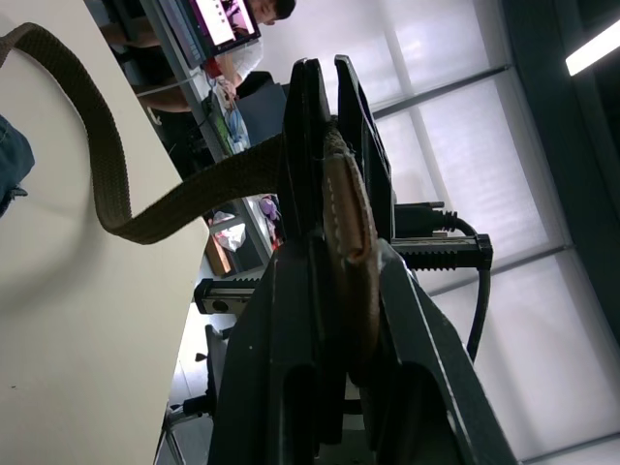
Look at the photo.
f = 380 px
In this image, the depth of the spot at column 149, row 236 is roughly 5.7 inches.
The depth of the spot at column 67, row 230 is 11.4 inches.
The spot at column 332, row 284 has a depth from the camera of 2.7 inches.
The camera's distance to the spot at column 90, row 353 comes out to 10.8 inches.
Comparing the spot at column 35, row 33 and the spot at column 371, row 359, the more distant object is the spot at column 35, row 33.
Along the camera's viewing axis, the spot at column 65, row 322 is 10.2 inches out.
distance from the spot at column 65, row 322 to the spot at column 90, row 353 is roughly 1.2 inches
